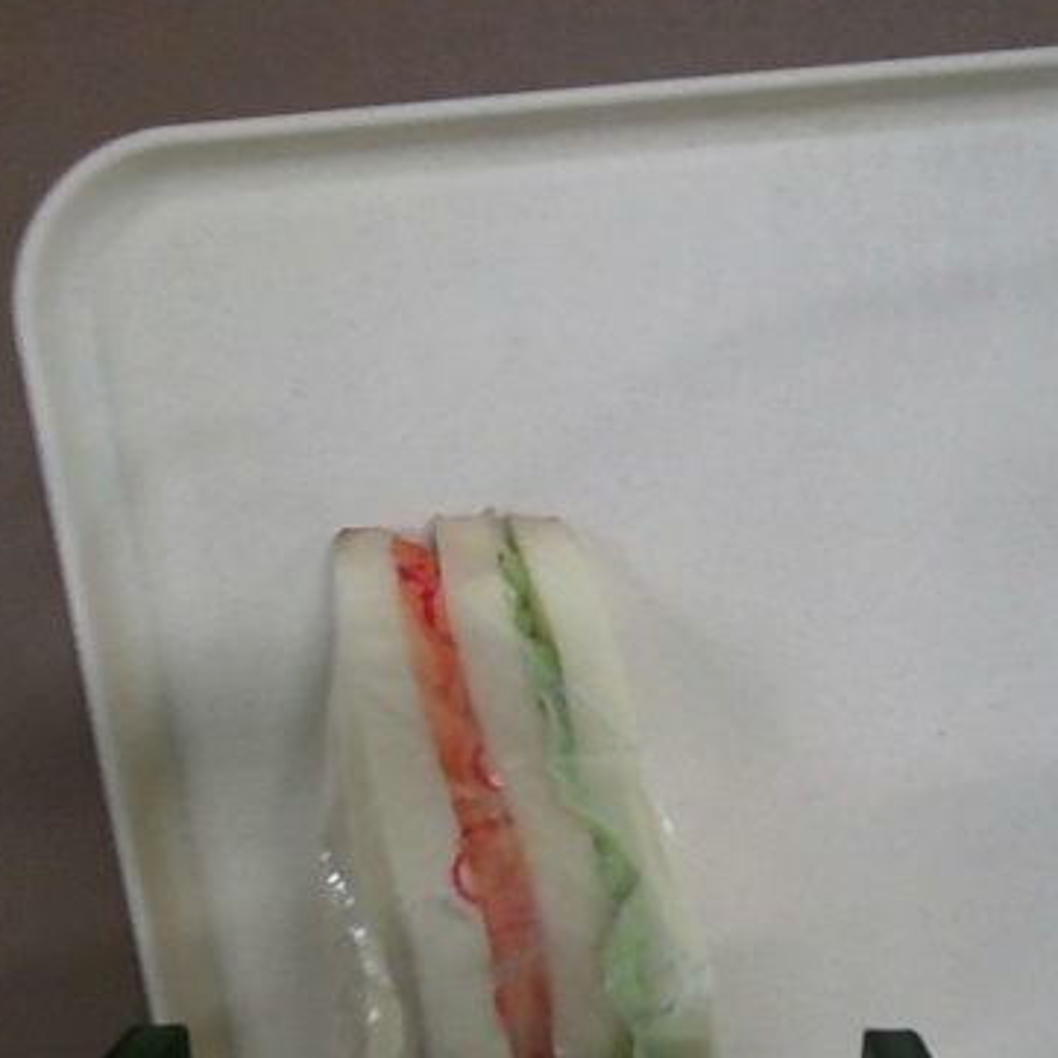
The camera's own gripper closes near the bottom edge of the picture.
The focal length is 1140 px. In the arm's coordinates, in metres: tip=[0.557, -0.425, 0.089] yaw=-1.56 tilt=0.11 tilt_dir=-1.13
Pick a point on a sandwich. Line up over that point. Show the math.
Sandwich: pixel (529, 945)
Spot straight below the gripper: (536, 1044)
Offset right in the image ≈ -0.001 m
Offset up in the image ≈ 0.011 m
Image right, in the arm's axes = (cos(yaw), sin(yaw)) = (cos(-1.56), sin(-1.56)) = (0.011, -1.000)
Image up, in the arm's axes = (-sin(yaw), cos(yaw)) = (1.000, 0.011)
Move = offset right × image right + offset up × image up = -0.001 × (0.011, -1.000) + 0.011 × (1.000, 0.011) = (0.011, 0.001) m
Target = tip + move = (0.557, -0.425) + (0.011, 0.001) = (0.568, -0.424) m
Length of the move = √(0.011² + 0.001²) = 0.011 m
Lined up already (within 0.02 m)? 0.011 < 0.02, so yes
